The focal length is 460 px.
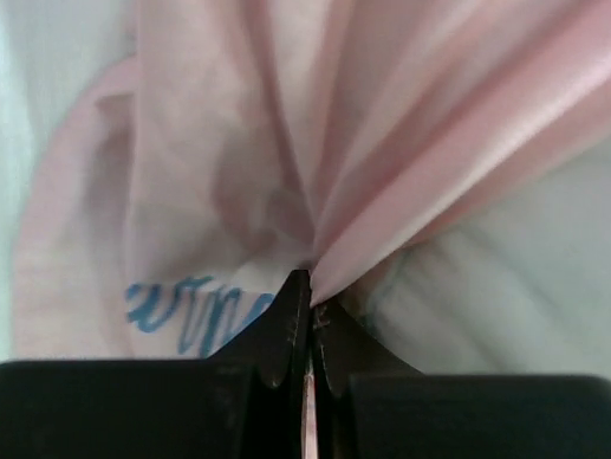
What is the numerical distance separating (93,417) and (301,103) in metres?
0.104

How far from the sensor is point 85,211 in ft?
0.459

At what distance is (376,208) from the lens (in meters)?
0.124

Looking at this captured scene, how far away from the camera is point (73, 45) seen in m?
0.124

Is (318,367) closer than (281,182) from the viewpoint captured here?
Yes

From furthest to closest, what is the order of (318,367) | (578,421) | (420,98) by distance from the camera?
1. (420,98)
2. (318,367)
3. (578,421)

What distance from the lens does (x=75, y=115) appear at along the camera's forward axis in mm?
130

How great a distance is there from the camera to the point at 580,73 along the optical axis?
10.7 cm

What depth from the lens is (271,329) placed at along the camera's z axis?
3.83 inches

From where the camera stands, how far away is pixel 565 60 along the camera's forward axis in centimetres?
10.7

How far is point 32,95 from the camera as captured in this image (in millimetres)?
122

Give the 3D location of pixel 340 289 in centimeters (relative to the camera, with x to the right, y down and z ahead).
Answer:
(1.0, 1.6, 12.7)

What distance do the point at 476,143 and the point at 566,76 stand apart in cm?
2.5

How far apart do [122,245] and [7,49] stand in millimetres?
61

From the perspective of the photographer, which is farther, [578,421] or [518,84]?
[518,84]

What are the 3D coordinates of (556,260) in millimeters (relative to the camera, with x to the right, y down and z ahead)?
(72, 9, 131)

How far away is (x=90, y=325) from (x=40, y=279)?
2.2 cm
